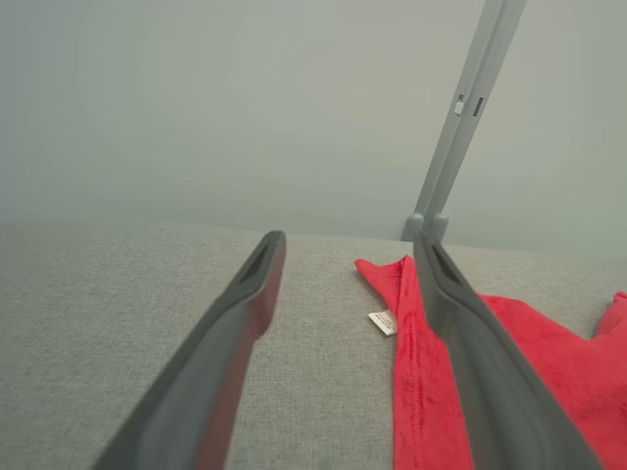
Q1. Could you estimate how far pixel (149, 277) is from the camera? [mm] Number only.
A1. 276

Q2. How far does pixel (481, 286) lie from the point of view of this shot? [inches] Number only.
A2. 12.3

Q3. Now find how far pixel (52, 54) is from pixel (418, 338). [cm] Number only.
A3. 60.8

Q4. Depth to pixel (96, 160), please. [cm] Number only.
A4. 56.5

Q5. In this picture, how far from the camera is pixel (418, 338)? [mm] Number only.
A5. 232

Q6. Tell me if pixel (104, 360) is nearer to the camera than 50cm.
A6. Yes.

